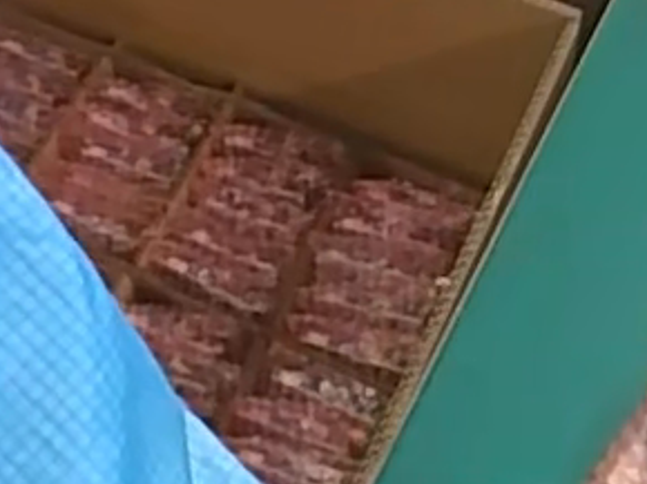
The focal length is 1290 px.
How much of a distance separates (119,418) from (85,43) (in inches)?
28.63

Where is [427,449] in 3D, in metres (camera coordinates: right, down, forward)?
(0.054, 0.107, 0.679)

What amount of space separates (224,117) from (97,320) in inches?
25.11

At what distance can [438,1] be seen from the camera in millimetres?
873

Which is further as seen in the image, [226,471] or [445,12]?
[445,12]

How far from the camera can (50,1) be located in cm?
107.2

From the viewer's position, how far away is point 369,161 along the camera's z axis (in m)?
1.01

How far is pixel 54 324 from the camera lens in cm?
39.4

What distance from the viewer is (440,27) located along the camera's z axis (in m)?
0.90

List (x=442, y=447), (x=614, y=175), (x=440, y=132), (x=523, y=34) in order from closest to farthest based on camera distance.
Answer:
(x=442, y=447) < (x=614, y=175) < (x=523, y=34) < (x=440, y=132)

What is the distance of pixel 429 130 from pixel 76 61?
31.4 centimetres

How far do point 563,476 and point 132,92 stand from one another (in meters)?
0.54

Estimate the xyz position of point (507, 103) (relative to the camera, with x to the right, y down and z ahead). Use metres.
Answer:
(0.130, -0.098, 0.907)

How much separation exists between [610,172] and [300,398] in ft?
0.94

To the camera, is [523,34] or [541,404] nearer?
[541,404]

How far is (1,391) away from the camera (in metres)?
0.39

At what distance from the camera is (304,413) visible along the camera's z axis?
0.91m

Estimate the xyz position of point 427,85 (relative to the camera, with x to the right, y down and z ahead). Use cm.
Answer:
(7.7, -11.5, 94.3)

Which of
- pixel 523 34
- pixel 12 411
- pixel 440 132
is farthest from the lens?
pixel 440 132

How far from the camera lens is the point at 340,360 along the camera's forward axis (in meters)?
0.93

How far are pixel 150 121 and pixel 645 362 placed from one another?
1.629 ft

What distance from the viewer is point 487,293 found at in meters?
0.73

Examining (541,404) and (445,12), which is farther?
(445,12)
